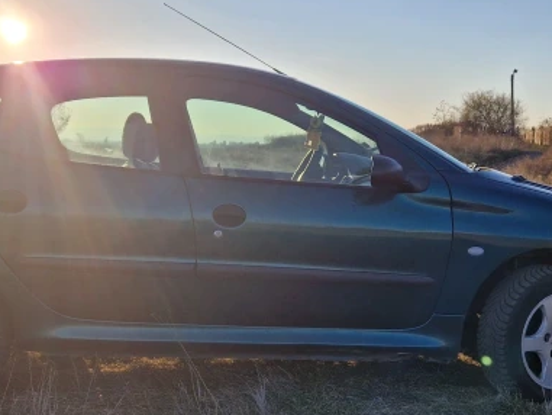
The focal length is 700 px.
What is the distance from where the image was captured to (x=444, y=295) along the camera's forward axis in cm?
356

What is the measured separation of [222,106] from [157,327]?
1170 mm

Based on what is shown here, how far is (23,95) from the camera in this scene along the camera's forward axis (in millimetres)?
3527

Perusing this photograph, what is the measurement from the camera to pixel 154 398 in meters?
3.57

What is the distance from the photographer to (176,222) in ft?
11.1

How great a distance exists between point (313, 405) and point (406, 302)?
2.25ft

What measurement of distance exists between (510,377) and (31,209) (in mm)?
2510

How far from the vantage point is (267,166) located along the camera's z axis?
3.60m

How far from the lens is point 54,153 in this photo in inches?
137

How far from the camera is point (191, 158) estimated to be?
138 inches

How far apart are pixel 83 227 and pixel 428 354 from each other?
1.83 metres

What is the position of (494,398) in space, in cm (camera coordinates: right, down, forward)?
(108, 94, 354)

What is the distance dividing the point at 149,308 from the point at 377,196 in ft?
4.13

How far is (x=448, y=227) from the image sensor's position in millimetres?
3535

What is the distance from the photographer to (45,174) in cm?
342

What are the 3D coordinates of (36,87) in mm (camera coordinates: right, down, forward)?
(-1229, -614, 3544)

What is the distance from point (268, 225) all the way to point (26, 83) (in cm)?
145

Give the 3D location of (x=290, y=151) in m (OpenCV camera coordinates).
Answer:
(0.07, -0.29, 3.61)
